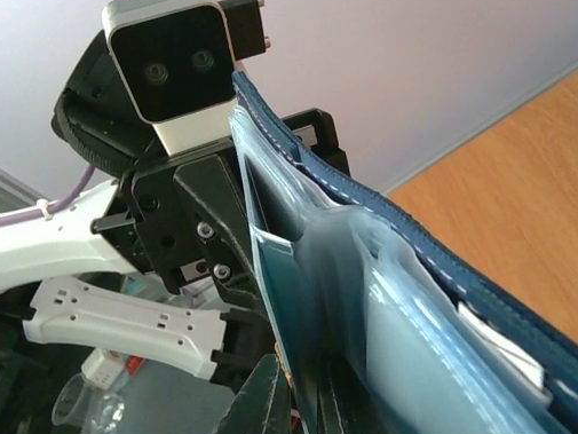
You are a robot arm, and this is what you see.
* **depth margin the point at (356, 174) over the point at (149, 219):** 54.6 centimetres
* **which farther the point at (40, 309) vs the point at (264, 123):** the point at (40, 309)
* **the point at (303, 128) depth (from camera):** 21.0 centimetres
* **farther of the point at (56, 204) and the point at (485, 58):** the point at (485, 58)
